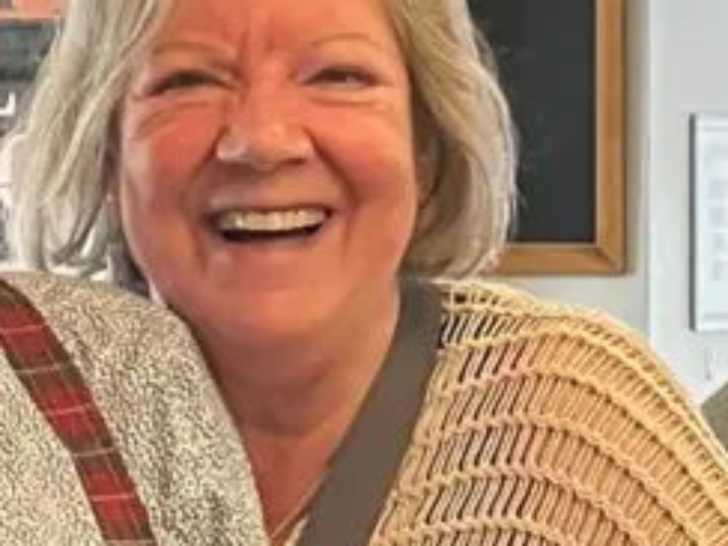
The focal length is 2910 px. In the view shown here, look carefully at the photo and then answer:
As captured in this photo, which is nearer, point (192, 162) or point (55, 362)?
point (55, 362)

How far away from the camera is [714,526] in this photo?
6.56 ft

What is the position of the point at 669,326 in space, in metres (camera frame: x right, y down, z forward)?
(0.49, 0.09, 4.70)

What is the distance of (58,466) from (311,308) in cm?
41

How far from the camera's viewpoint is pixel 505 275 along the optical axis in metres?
4.67

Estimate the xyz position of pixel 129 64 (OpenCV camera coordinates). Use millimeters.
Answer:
(-168, -150, 2081)

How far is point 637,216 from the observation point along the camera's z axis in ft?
15.2

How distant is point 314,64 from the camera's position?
2.04 m

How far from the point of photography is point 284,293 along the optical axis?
2.01 m

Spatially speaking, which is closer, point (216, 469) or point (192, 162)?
point (216, 469)

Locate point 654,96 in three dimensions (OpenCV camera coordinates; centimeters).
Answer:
(46, -28, 464)

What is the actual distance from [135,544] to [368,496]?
0.39 m

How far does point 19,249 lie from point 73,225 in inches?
4.6

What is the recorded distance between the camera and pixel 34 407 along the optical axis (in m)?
1.67

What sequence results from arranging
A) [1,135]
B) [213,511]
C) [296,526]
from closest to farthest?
[213,511], [296,526], [1,135]

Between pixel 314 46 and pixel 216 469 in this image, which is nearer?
pixel 216 469

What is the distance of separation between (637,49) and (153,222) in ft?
8.72

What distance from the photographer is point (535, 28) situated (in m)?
4.63

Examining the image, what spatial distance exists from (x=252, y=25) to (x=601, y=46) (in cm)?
263

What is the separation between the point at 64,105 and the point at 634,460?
0.51 m

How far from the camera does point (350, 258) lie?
2043 millimetres

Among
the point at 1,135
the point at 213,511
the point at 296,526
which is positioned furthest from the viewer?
the point at 1,135

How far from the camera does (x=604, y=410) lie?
2.02 metres
